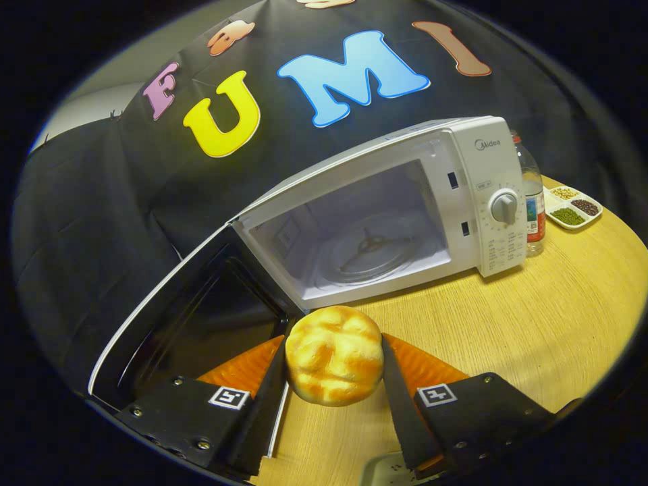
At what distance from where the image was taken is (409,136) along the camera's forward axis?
20.3 centimetres

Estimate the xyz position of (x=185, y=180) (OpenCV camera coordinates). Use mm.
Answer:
(-542, -283, 708)

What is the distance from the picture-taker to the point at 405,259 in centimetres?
32.8

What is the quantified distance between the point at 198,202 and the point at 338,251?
629 mm

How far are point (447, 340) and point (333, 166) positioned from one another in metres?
0.280

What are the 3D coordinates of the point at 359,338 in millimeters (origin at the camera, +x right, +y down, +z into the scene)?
(20, 64, 117)

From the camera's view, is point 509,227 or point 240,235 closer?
point 509,227

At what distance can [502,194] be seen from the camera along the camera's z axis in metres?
0.183

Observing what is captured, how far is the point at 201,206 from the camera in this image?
2.471 ft

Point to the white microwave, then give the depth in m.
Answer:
[409,202], 0.463 m

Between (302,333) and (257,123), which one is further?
(257,123)

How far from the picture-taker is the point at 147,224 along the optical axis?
766mm

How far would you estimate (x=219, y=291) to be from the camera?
0.247 m

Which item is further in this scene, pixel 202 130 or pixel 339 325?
pixel 202 130

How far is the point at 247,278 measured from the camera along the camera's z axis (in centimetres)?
30.3

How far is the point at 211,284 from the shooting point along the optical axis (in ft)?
0.785

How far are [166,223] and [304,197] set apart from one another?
0.888m

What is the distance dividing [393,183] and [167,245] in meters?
0.979
